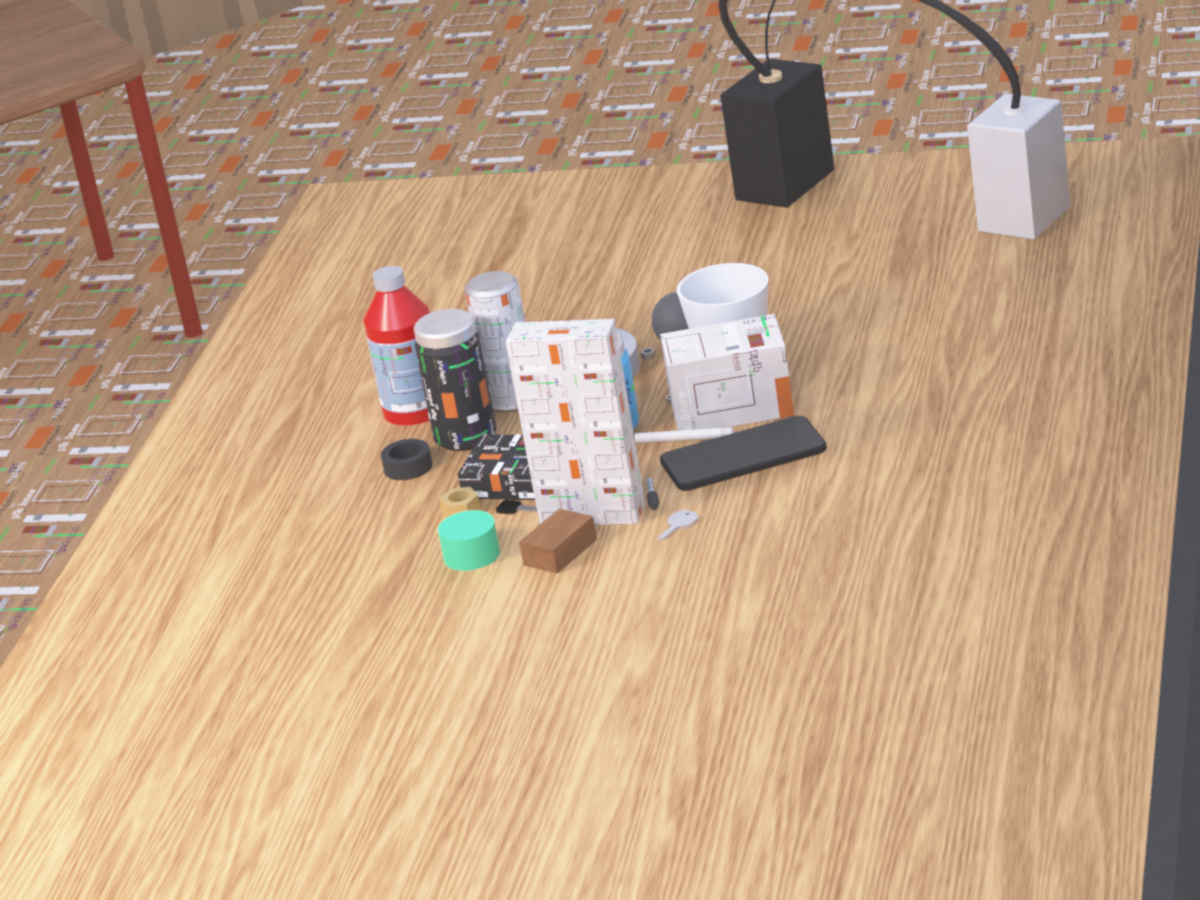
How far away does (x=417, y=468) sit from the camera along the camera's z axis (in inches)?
119.65

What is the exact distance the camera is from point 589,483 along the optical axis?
289.1 centimetres

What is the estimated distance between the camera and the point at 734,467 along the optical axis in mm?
2951

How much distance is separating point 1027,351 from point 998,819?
761 millimetres

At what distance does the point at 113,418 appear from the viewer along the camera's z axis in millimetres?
4673

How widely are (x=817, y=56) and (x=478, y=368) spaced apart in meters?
2.555

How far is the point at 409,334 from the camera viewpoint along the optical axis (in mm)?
3093

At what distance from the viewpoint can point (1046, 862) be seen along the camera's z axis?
2374 millimetres

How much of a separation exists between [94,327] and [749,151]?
70.87 inches

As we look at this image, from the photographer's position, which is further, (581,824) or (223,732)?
(223,732)

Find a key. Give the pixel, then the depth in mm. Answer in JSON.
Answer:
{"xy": [514, 507], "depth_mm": 2958}

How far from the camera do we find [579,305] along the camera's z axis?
3.316 metres

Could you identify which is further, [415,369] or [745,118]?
[745,118]

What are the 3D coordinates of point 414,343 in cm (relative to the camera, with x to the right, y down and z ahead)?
(-18.2, -10.4, 309.9)

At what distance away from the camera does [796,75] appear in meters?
3.434

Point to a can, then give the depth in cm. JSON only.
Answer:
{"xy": [494, 328], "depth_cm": 308.2}

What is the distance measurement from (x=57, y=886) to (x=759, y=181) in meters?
1.271

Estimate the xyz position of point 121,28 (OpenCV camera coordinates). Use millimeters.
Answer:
(-896, -789, 5919)

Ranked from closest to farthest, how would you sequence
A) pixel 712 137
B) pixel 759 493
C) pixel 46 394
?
pixel 759 493, pixel 46 394, pixel 712 137
